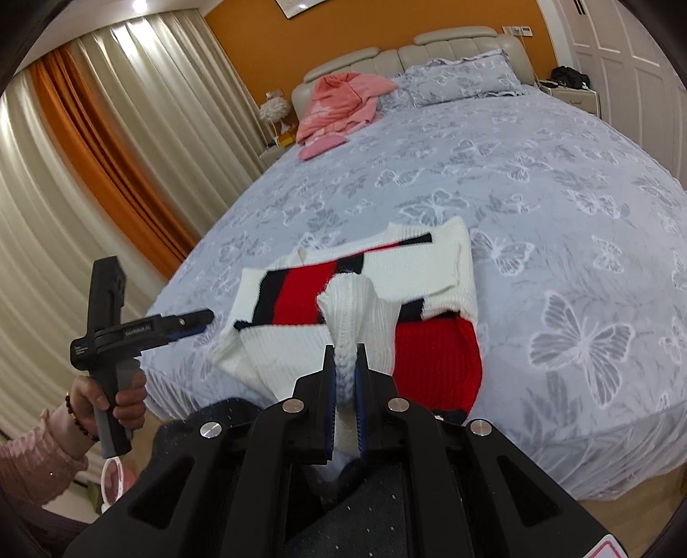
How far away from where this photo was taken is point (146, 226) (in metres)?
1.216

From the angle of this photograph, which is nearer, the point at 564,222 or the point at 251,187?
the point at 564,222

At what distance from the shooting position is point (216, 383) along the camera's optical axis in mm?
415

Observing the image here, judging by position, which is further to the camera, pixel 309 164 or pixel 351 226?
pixel 309 164

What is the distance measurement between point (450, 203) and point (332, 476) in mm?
506

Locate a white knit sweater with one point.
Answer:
[434, 356]

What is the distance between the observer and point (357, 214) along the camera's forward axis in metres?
0.598

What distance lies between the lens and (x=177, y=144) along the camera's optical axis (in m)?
1.404

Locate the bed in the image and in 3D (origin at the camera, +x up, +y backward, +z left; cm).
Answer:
(558,180), at (23.0, -39.5, -45.5)

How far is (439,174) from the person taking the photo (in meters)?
0.585

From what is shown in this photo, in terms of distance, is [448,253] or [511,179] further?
[511,179]

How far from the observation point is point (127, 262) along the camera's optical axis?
1.153m

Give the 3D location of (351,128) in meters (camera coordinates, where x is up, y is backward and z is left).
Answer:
(0.886, -1.282, -0.031)

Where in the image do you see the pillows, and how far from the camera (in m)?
(460,77), 1.045 m

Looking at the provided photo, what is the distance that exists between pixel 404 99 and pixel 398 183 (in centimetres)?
106.6

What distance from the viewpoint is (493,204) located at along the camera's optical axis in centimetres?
43.2

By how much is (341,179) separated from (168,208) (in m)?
1.269

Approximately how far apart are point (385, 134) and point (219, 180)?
4.545 ft

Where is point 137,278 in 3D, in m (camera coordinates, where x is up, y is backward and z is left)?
(0.063, -1.214, 1.223)

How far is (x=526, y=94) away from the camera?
903mm
